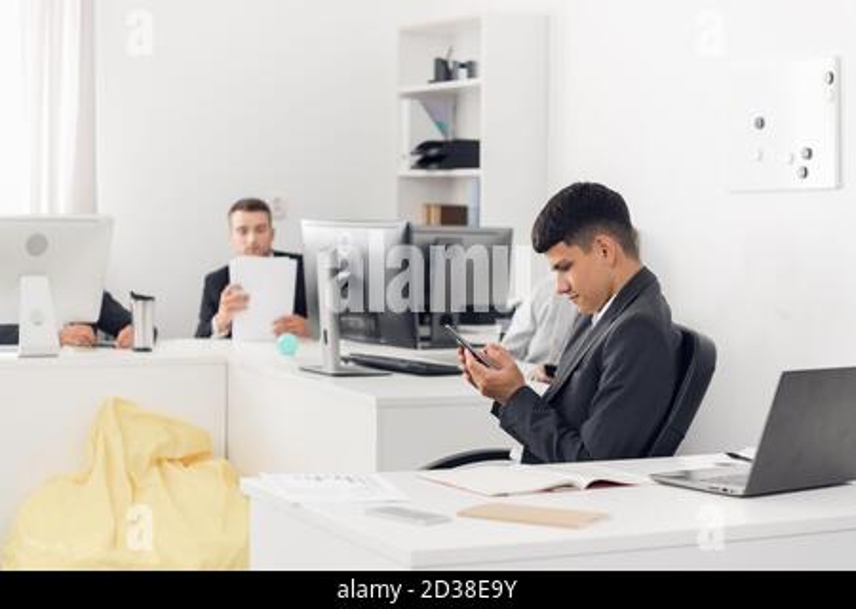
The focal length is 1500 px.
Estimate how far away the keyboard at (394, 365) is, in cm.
470.3
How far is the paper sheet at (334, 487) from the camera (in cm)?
271.7
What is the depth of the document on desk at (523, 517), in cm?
246.1
